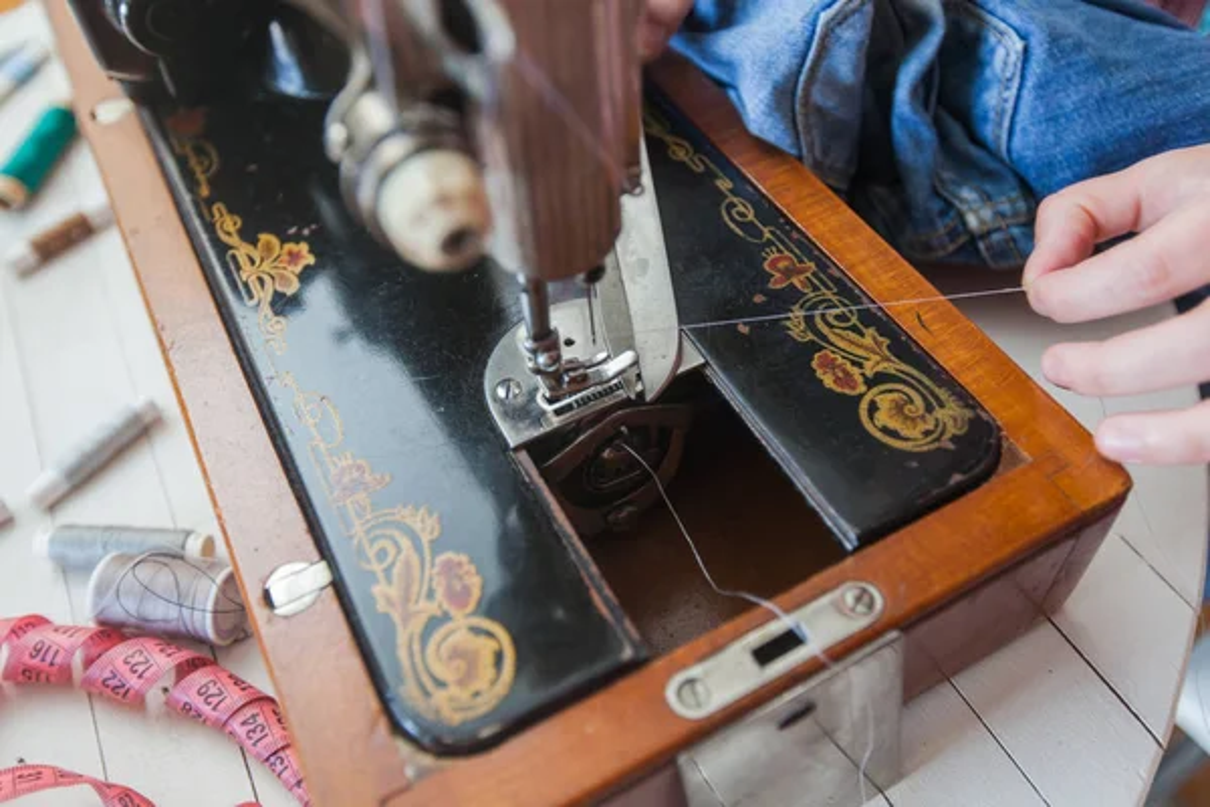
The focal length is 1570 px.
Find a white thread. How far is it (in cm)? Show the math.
Pixel: (837, 311)
Edges: (636, 331), (1023, 287)
Size in pixels = sqrt((1023 - 636)**2 + (331 - 287)**2) = 389 px
Physical size ~ 11.1 cm
Distance from the camera = focal length * physical size / size in pixels = 1570 * 11.1 / 389 = 44.8 cm
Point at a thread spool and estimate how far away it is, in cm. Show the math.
Pixel: (117, 541)
Edges: (35, 545), (212, 541)
Size in pixels = sqrt((212 - 35)**2 + (545 - 541)**2) = 177 px
Physical size ~ 5.6 cm
Distance from the camera = focal length * physical size / size in pixels = 1570 * 5.6 / 177 = 49.7 cm
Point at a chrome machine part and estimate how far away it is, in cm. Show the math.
Pixel: (773, 650)
Edges: (670, 705), (880, 594)
Size in pixels = sqrt((880 - 670)**2 + (705 - 594)**2) = 238 px
Physical size ~ 5.9 cm
Distance from the camera = focal length * physical size / size in pixels = 1570 * 5.9 / 238 = 38.9 cm
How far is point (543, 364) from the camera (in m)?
0.43
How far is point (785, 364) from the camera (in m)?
0.44
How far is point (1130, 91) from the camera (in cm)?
49.6
